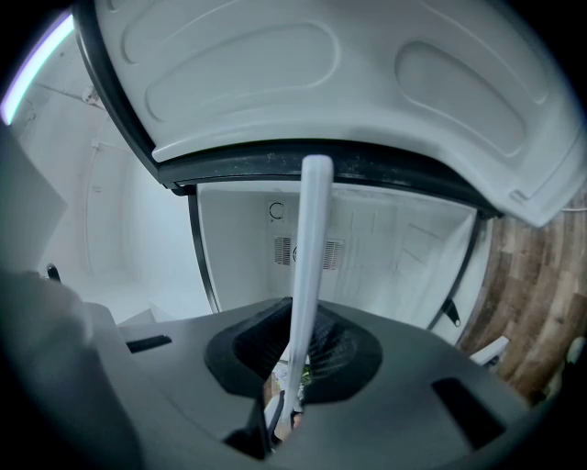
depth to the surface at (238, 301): 28.2 cm
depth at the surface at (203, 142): 7.6 cm
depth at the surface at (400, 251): 28.7 cm
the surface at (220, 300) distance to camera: 22.5 cm
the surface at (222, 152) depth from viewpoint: 8.3 cm
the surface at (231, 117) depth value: 6.6 cm
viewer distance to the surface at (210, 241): 19.4 cm
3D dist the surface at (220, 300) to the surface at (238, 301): 6.5 cm
